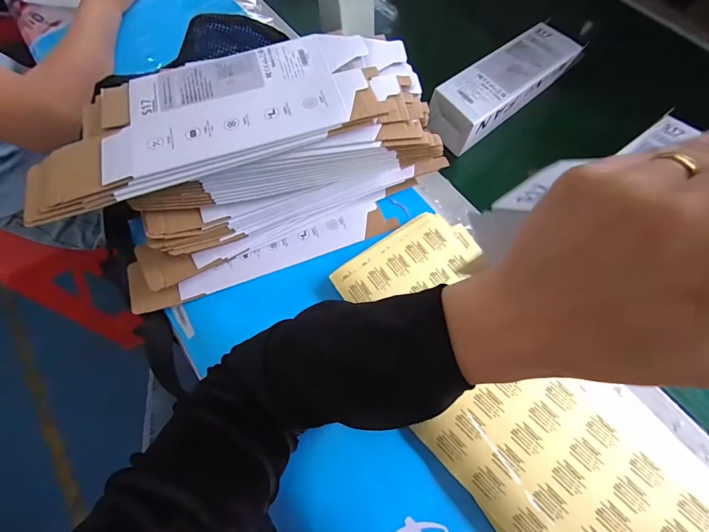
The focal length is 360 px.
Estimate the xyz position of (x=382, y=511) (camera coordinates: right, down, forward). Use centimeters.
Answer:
(2.3, 19.9, 29.3)

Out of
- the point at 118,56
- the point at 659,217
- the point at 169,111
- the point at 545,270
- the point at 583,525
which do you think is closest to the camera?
the point at 659,217

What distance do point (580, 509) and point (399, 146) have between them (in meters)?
0.312

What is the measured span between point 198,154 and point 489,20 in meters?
0.871

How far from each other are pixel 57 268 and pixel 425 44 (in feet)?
3.429

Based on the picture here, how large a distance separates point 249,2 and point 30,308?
1.223 m

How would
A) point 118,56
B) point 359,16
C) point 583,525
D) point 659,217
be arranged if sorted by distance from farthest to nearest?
point 118,56 → point 359,16 → point 583,525 → point 659,217

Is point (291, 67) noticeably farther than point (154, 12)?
No

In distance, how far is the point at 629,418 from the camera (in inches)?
11.60

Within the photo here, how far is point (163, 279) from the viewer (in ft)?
1.155

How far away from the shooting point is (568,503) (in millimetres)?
266

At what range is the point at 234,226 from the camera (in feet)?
1.139

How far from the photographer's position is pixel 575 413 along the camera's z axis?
0.945 feet

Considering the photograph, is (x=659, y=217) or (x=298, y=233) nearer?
(x=659, y=217)

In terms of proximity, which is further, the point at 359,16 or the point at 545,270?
the point at 359,16

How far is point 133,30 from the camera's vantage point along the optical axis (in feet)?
1.811

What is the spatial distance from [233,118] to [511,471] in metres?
0.357

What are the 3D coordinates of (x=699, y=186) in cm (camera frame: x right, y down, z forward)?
(10.9, -2.5, 11.3)

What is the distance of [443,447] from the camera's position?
29.3 centimetres

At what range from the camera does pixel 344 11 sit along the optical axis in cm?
33.6

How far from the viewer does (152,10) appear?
57.8cm

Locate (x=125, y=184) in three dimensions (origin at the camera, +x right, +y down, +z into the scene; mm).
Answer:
(-177, -63, 278)

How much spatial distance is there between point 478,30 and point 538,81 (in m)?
0.590
